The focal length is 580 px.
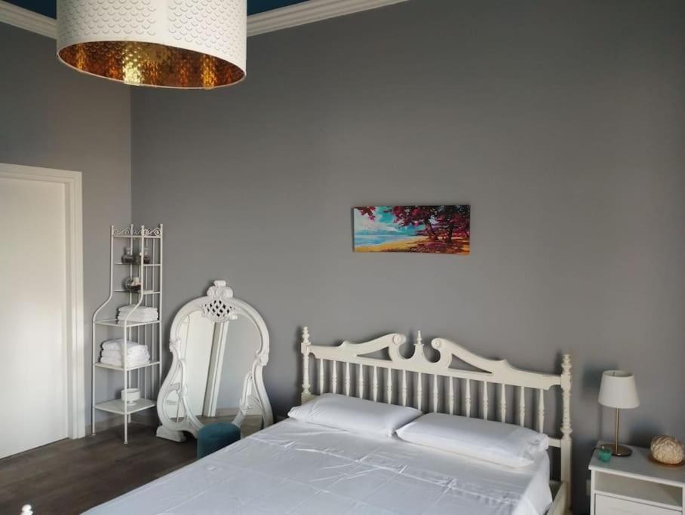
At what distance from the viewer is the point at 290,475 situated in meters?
2.65

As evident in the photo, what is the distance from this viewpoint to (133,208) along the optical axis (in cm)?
479

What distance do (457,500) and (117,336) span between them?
3.32 meters

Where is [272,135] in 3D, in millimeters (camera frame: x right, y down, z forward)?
(-481, -843, 4020)

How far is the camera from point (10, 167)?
389 cm

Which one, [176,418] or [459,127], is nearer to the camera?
[459,127]

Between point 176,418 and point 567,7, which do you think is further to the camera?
point 176,418

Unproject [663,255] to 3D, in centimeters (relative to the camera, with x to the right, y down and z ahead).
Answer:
(155, -1, 282)

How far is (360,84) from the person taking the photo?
12.0 feet

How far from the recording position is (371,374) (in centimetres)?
363

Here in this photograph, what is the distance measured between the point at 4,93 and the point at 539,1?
3.39 m

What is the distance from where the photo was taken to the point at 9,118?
12.8 ft

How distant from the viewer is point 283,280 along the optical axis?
13.1 ft

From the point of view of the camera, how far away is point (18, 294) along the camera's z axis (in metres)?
4.11

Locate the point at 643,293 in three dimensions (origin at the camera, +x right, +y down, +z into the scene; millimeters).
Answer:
(1480, 178, 2863)

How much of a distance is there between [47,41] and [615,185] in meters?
3.84

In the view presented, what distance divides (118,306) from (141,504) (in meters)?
2.62

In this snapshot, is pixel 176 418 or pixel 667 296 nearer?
pixel 667 296

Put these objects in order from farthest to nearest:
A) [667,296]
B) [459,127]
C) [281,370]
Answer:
[281,370] > [459,127] > [667,296]

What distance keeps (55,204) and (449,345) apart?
304cm

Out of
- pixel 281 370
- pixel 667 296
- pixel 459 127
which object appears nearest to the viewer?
pixel 667 296

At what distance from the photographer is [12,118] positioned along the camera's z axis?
3918 mm

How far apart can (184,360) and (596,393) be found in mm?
2867
